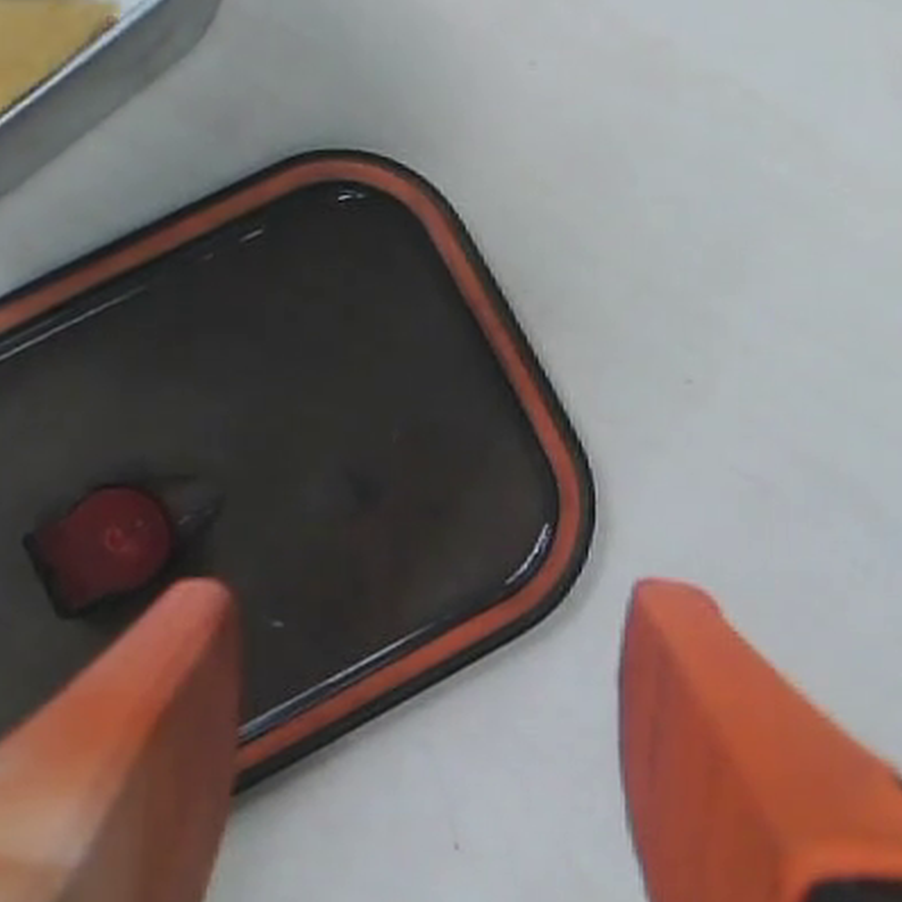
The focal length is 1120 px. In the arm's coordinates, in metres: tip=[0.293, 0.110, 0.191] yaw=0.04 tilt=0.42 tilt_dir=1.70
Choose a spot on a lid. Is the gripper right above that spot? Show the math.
Lid: pixel (282, 396)
Where the gripper would land: (457, 515)
Error right in the picture ≈ -0.052 m
Error up in the picture ≈ 0.034 m
Picture right, in the arm's axes = (cos(yaw), sin(yaw)) = (cos(0.04), sin(0.04)) = (0.999, 0.040)
Picture up, in the arm's axes = (-sin(yaw), cos(yaw)) = (-0.040, 0.999)
Move = error right · picture right + error up · picture up = -0.052 · (0.999, 0.040) + 0.034 · (-0.040, 0.999) = (-0.053, 0.032) m
Goal = tip + move = (0.293, 0.110) + (-0.053, 0.032) = (0.240, 0.142) m
Distance to move = √((-0.053)² + 0.032²) = 0.062 m
Lined up (within 0.02 m)? 0.062 ≥ 0.02, so no
